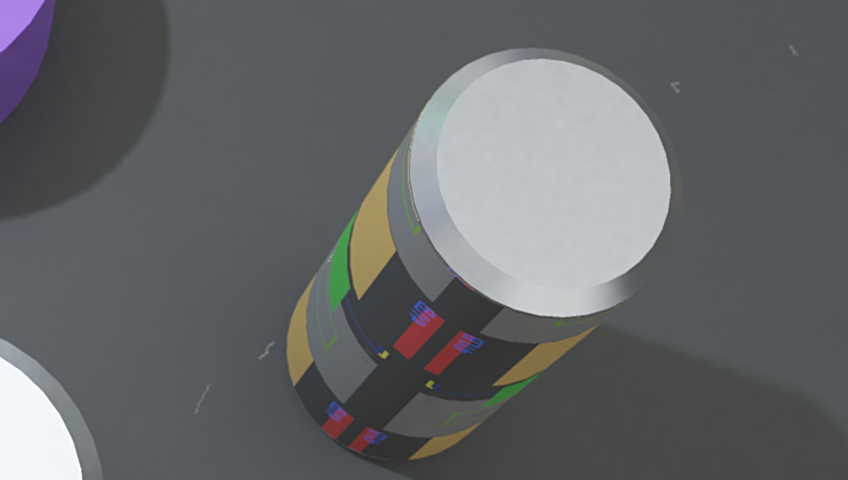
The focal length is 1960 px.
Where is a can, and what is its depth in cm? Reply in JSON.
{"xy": [484, 251], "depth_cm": 35.1}
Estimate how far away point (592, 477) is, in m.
0.485
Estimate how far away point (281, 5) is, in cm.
50.5
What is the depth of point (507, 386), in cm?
40.7
